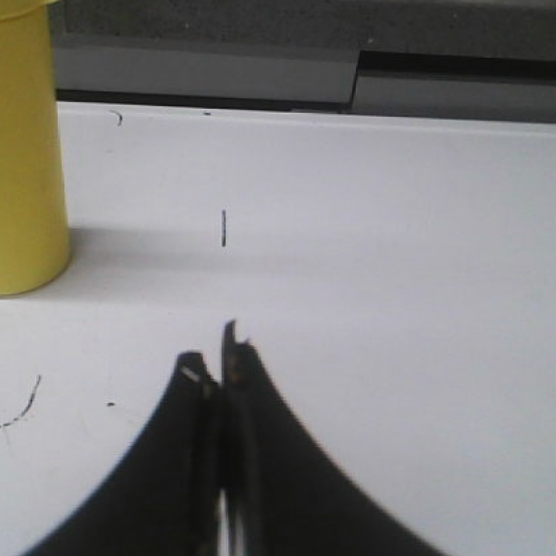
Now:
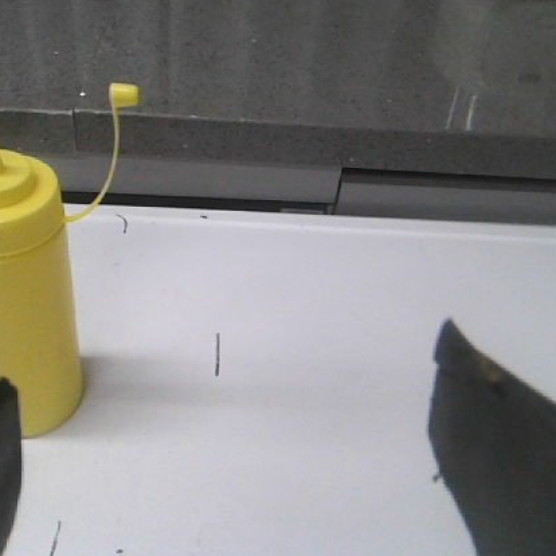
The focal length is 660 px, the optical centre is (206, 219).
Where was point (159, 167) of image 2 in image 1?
[157, 56]
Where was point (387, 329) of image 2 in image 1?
[414, 209]
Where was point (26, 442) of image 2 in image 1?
[1, 301]
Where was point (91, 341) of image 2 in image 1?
[81, 216]
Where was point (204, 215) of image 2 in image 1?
[207, 112]
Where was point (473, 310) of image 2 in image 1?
[509, 193]
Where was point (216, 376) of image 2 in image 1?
[224, 247]
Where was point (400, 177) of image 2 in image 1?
[423, 67]
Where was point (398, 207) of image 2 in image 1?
[419, 104]
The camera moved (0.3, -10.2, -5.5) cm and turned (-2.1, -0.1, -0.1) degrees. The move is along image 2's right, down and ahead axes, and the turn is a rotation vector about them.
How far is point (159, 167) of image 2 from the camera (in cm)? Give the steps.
In image 1: (157, 56)
Lens distortion: small
Without the rotation = (157, 56) rotated by (2.1, 0.1, 0.1) degrees = (158, 30)
Disparity in y = 30 − 167 = -137 px
Pixels from centre = 30 − 219 = -189 px
Depth = (focal length × move down − pixels from centre × move ahead) / disparity = (660 × (-10.2) − (-189) × (-5.5)) / (-137) = (-6732 − 1039.5) / (-137) = -7771.5 / (-137) = 56.7 cm
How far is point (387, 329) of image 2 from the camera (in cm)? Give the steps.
In image 1: (414, 209)
Lens distortion: small
Without the rotation = (414, 209) rotated by (2.1, 0.1, 0.1) degrees = (416, 185)
Disparity in y = 185 − 329 = -144 px
Pixels from centre = 185 − 219 = -34 px
Depth = (focal length × move down − pixels from centre × move ahead) / disparity = (660 × (-10.2) − (-34) × (-5.5)) / (-144) = (-6732 − 187) / (-144) = -6919 / (-144) = 48.0 cm
